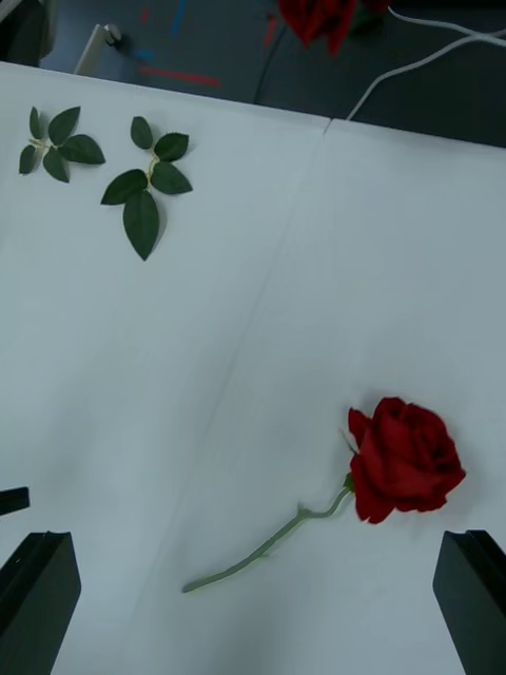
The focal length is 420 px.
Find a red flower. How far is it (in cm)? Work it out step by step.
Position in the image: (401, 456)
Opposite edges: (389, 398), (415, 510)
Size in the image = √((415 - 389)² + (510 - 398)²) = 115 px
Physical size ≈ 8.2 cm
Distance = focal length · physical size / size in the image = 420 · 8.2 / 115 = 29.9 cm
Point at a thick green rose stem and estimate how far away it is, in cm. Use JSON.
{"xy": [303, 514], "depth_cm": 37.4}
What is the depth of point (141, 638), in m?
0.452
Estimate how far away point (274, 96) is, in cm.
124.9
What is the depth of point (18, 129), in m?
0.591
